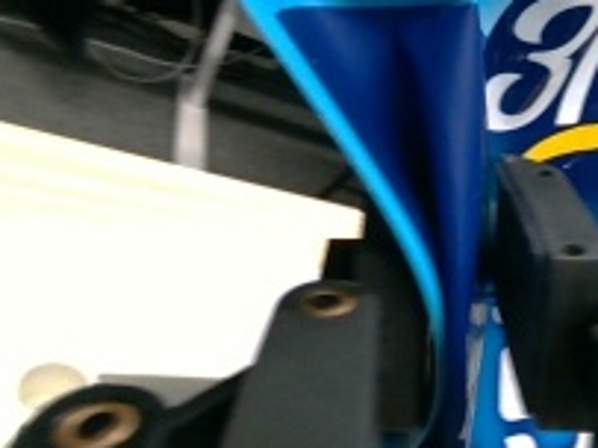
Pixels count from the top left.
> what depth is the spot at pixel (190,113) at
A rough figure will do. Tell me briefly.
Along the camera's viewing axis, the spot at pixel (190,113) is 165 centimetres out.
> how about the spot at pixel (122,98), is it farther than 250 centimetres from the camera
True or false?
false
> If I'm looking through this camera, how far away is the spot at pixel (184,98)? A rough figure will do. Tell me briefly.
The z-distance from the camera to the spot at pixel (184,98) is 170 centimetres.
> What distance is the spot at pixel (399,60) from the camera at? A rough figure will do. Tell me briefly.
The spot at pixel (399,60) is at a depth of 8 centimetres.
